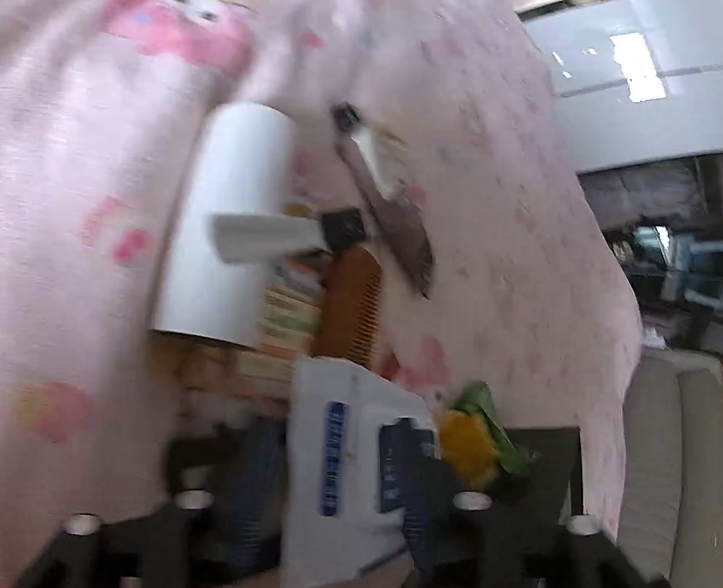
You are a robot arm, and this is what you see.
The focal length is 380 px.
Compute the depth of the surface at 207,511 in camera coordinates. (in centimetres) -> 7 centimetres.
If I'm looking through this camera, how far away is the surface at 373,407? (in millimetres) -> 138 millimetres.
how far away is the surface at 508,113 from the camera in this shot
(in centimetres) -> 53 centimetres.
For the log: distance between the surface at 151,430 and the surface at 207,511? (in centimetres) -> 6 centimetres.
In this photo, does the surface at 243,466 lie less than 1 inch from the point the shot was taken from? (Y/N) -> N.
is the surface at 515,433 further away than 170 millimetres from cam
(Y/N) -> Y.
